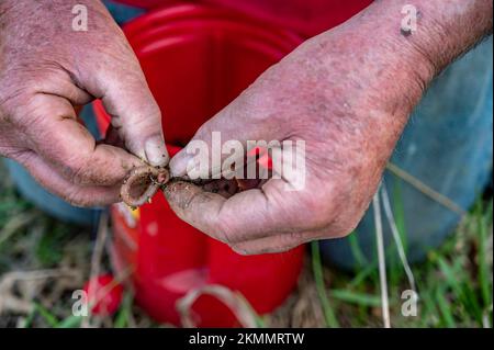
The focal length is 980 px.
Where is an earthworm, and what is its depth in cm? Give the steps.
Pixel: (161, 177)
Edges: (121, 187), (261, 182)
Apparent span = √((261 − 121)² + (187 − 182)²) = 140 px
Real span ≈ 8.3 cm
Distance from the camera = focal length × real span / apparent span = 980 × 8.3 / 140 = 58.1 cm
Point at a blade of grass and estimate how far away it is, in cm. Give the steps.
Pixel: (322, 286)
Edges: (312, 241), (332, 327)
Apparent span = √((332 − 312)² + (327 − 241)²) = 88 px
Real span ≈ 6.8 cm
Distance from the camera = focal length × real span / apparent span = 980 × 6.8 / 88 = 75.7 cm
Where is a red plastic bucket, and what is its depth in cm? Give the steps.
Pixel: (187, 100)
Edges: (195, 322), (198, 6)
Apparent span = √((198 − 195)² + (322 − 6)²) = 316 px
Real span ≈ 23.2 cm
Distance from the camera = focal length × real span / apparent span = 980 × 23.2 / 316 = 71.9 cm
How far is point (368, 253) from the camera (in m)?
0.808
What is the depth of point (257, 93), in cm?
55.1
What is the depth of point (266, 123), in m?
0.549
